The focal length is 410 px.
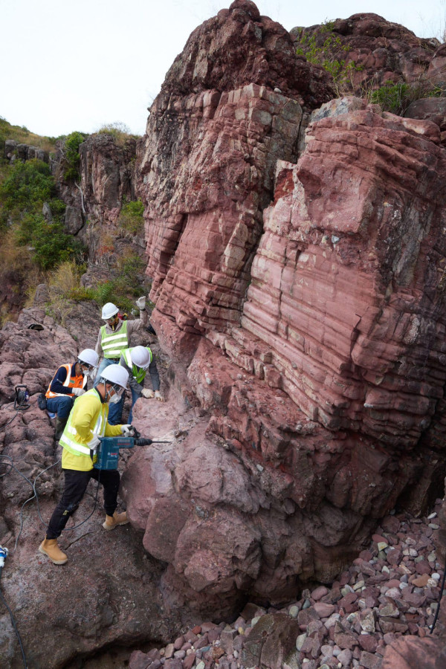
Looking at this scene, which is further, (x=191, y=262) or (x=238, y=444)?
(x=191, y=262)

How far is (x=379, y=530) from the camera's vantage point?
185 inches

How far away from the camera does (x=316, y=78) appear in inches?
241

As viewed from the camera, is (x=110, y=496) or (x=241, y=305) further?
(x=241, y=305)

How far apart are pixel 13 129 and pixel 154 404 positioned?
97.4ft

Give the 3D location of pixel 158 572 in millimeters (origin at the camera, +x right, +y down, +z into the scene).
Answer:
(-759, 2813, 4840)

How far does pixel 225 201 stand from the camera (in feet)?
18.8

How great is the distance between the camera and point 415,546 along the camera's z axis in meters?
4.29

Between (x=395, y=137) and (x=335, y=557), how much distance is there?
14.4 ft

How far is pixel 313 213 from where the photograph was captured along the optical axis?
432cm

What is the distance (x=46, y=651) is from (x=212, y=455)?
2403 mm

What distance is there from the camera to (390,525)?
4695 mm

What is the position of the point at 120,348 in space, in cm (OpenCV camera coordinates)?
(-174, 25, 696)

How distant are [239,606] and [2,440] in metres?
3.86

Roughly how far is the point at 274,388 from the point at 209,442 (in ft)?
3.34

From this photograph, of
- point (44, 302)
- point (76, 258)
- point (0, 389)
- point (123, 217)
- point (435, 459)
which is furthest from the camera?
point (76, 258)

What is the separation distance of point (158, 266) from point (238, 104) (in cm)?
307

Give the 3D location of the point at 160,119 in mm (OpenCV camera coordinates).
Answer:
(-1255, -4299, 8188)

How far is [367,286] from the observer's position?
3838 millimetres

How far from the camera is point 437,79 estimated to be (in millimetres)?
6398

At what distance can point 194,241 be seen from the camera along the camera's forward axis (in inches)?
246

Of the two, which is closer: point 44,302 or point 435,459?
point 435,459

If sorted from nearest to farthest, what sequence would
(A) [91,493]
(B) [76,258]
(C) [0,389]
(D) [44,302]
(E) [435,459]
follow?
(E) [435,459]
(A) [91,493]
(C) [0,389]
(D) [44,302]
(B) [76,258]
